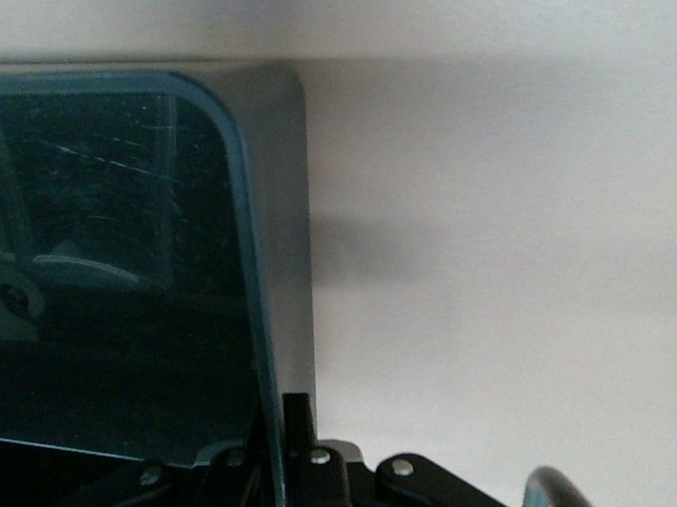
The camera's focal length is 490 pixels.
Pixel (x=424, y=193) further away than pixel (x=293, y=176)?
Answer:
Yes
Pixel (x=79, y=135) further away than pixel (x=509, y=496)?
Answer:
No
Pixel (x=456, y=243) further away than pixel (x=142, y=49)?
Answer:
Yes
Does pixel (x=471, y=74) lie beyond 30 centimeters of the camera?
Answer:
No
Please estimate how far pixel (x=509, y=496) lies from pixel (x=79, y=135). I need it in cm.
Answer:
It's about 31.7 centimeters.
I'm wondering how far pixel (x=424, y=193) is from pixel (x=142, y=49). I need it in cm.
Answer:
It's about 13.3 centimeters.
